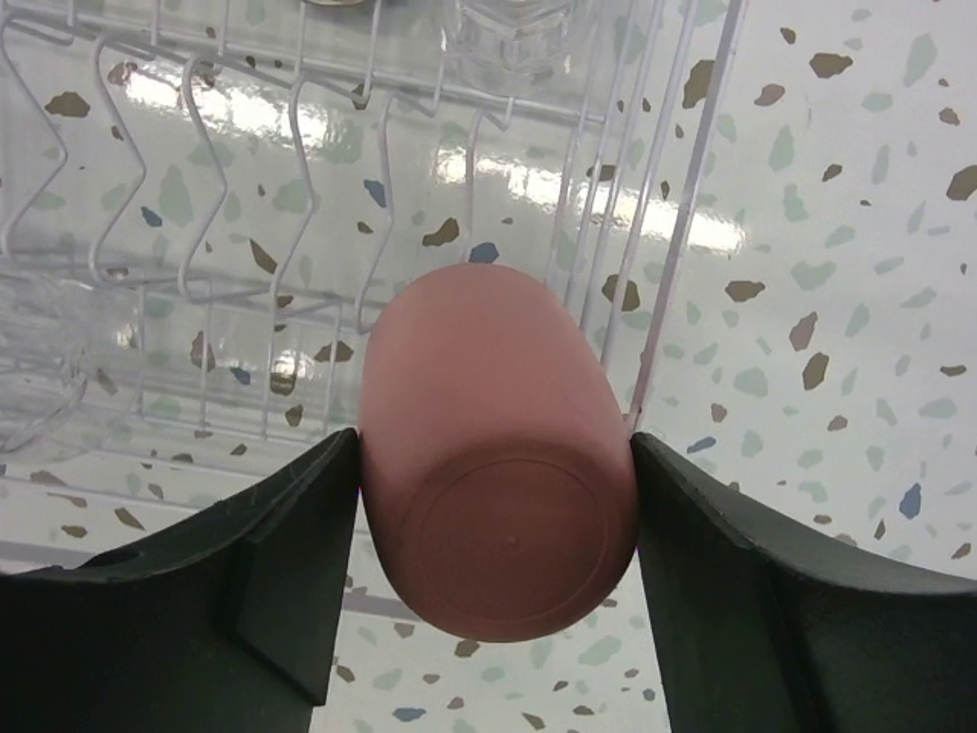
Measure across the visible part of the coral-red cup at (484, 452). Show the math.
True size ≈ 5.5 cm
Edges: (363, 458), (627, 446)
Size in pixels = √((627 − 363)² + (458 − 446)²) = 264 px
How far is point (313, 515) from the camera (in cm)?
10.8
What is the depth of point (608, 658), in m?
0.36
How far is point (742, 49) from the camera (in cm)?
27.0
